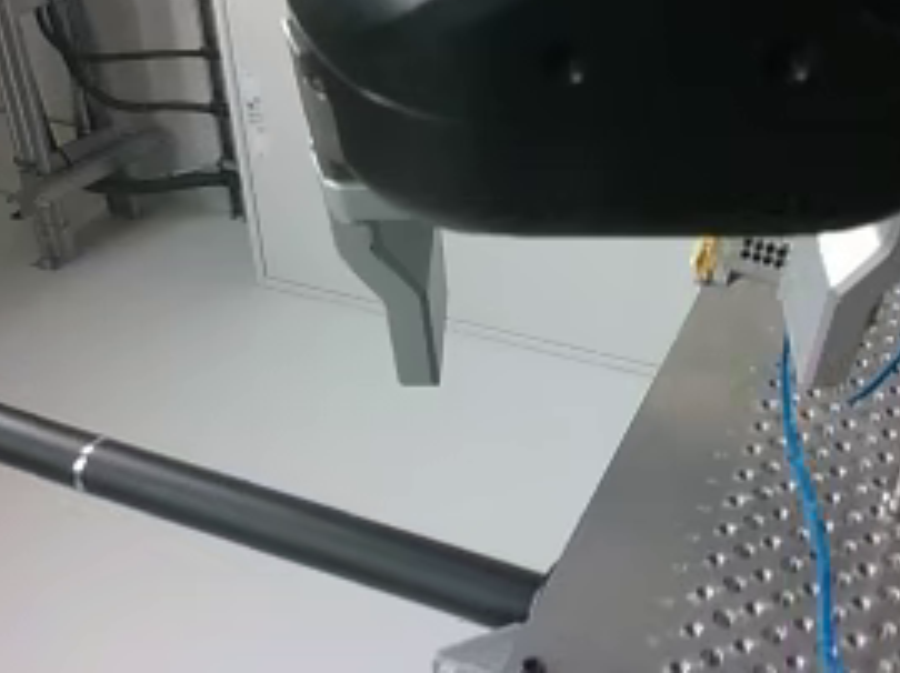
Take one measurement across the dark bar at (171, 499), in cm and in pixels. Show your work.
Real span ≈ 2.8 cm
Edges: (165, 519), (183, 465)
Span in the image = √((183 − 165)² + (519 − 465)²) = 57 px
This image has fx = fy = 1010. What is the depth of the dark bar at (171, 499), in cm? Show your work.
Distance = focal length × real span / span in the image = 1010 × 2.8 / 57 = 49.6 cm
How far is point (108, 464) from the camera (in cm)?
51.8
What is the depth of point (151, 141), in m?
2.100
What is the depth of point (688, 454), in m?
0.495
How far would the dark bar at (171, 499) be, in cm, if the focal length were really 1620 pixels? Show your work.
Distance = focal length × real span / span in the image = 1620 × 2.8 / 57 = 79.6 cm
